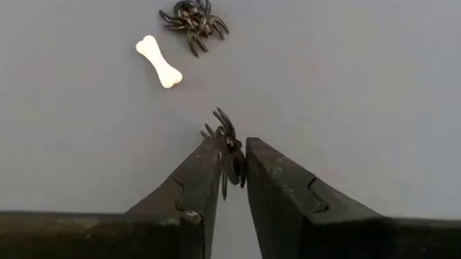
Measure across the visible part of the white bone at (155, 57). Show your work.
Actual span ≈ 2.4 cm
Edges: (142, 39), (175, 83)
Apparent span = √((175 − 142)² + (83 − 39)²) = 55 px
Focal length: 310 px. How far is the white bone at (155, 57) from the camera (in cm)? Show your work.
Depth = focal length × actual span ÷ apparent span = 310 × 2.4 ÷ 55 = 13.5 cm
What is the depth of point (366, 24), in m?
0.160
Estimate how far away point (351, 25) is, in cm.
15.8
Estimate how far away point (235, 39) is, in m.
0.145
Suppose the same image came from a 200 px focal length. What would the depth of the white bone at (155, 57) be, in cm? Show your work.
Depth = focal length × actual span ÷ apparent span = 200 × 2.4 ÷ 55 = 8.7 cm
